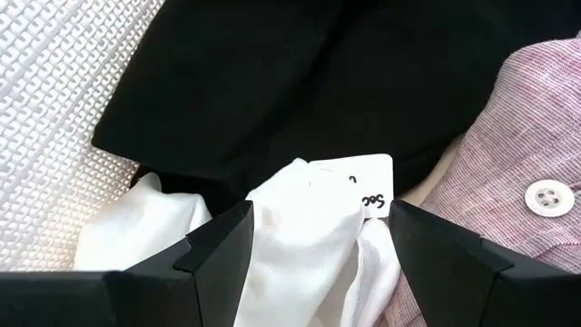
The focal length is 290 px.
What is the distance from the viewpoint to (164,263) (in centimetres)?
6.2

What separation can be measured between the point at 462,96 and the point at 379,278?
0.11 m

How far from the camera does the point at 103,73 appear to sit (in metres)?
0.14

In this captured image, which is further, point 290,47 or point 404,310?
point 290,47

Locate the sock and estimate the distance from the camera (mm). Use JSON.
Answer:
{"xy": [300, 237], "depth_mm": 111}

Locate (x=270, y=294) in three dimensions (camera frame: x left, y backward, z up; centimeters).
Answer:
(0.9, -11.3, -4.9)

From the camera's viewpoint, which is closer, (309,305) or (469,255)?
(469,255)

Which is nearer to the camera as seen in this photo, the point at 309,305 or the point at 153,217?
the point at 309,305

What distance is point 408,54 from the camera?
0.15 meters

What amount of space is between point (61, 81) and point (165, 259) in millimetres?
103

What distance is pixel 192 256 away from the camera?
2.58 inches

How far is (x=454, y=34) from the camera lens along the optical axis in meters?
0.15

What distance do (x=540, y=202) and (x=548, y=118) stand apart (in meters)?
0.03

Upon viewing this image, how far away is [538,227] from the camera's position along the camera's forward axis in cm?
10.1

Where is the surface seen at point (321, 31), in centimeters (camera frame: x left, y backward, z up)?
(-1.5, -15.0, 6.9)

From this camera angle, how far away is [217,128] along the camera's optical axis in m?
0.14

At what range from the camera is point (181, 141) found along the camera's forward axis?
14.2 cm

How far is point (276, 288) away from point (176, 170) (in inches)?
2.92
